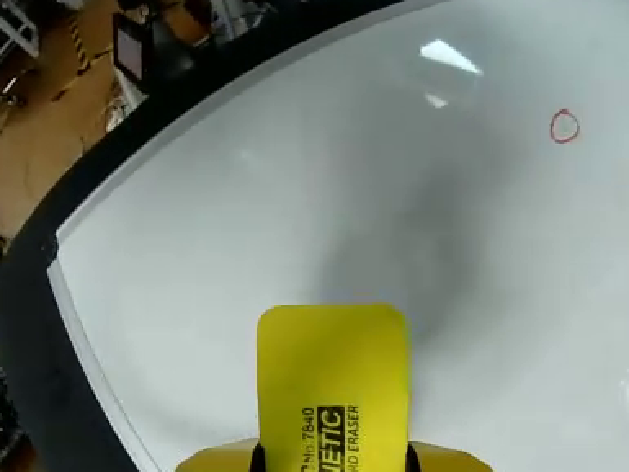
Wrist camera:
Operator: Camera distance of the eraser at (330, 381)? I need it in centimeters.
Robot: 9.0 centimeters.
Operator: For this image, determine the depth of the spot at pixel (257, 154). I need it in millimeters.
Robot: 215 millimeters.
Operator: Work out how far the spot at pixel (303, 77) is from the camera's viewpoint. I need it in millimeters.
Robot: 228 millimeters.
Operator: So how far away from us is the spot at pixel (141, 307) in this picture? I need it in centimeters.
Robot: 20.1 centimeters.
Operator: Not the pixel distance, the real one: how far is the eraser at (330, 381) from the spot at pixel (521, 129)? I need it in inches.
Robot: 8.2 inches.
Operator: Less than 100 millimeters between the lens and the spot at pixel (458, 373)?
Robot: No.
